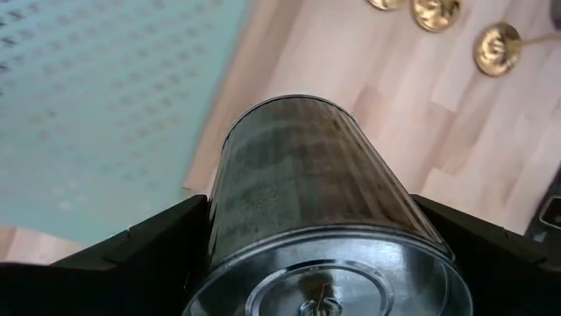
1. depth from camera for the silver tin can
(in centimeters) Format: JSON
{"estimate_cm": 6.6}
